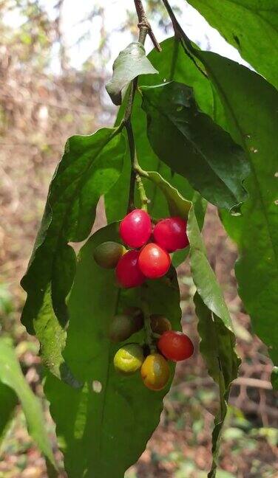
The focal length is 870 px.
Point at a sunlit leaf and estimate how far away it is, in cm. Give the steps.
Location: (105, 392)
Edge pixels: (98, 474), (114, 224)
Size in the image = sqrt((114 - 98)^2 + (474 - 224)^2) = 251 px
Physical size: about 10.0 cm
Distance = focal length * physical size / size in the image = 870 * 10.0 / 251 = 34.7 cm
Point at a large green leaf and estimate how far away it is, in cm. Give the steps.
Location: (205, 310)
Edge pixels: (157, 173), (214, 474)
Size in the image = sqrt((214 - 157)^2 + (474 - 173)^2) = 306 px
Physical size: about 10.0 cm
Distance = focal length * physical size / size in the image = 870 * 10.0 / 306 = 28.4 cm
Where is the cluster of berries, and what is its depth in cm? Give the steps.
Location: (135, 276)
Edge pixels: (141, 210), (151, 389)
Size in the image = sqrt((151 - 141)^2 + (389 - 210)^2) = 179 px
Physical size: about 6.2 cm
Distance = focal length * physical size / size in the image = 870 * 6.2 / 179 = 30.1 cm
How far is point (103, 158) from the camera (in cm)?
32.0
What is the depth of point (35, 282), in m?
0.30
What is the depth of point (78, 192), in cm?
31.6
